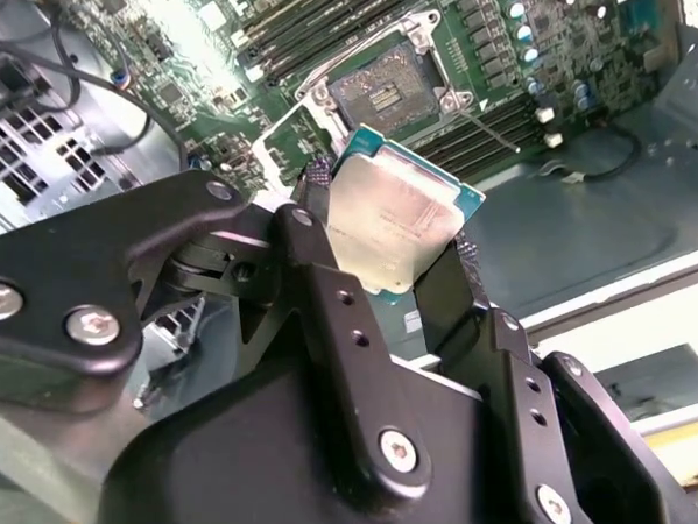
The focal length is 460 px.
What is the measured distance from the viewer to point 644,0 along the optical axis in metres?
0.263

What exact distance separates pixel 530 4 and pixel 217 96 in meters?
0.203

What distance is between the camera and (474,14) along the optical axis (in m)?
0.271

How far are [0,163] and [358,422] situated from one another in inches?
11.66

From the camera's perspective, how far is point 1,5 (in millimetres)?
263

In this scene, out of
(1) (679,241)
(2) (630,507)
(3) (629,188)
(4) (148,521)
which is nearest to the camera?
(4) (148,521)

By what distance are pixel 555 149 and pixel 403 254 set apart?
0.751 ft

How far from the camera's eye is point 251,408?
65 mm

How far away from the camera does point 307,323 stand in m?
0.083

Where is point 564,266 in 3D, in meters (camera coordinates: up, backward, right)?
(-0.002, -0.248, 0.116)

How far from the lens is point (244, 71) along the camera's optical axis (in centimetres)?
29.5

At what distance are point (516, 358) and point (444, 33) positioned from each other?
244 mm

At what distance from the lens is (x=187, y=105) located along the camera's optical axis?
308 mm

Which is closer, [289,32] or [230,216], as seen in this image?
[230,216]

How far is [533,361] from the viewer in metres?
0.114

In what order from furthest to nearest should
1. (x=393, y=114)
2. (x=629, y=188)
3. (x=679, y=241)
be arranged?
(x=393, y=114) → (x=629, y=188) → (x=679, y=241)

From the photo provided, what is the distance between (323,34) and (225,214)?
222mm

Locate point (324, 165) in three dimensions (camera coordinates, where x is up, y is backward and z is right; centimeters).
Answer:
(2.9, -14.0, -0.7)

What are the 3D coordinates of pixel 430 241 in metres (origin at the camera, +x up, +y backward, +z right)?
(0.007, -0.148, 0.026)

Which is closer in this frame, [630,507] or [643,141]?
[630,507]

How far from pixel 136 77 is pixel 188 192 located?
248 millimetres

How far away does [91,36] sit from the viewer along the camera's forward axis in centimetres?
28.2

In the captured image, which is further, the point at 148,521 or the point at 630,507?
the point at 630,507
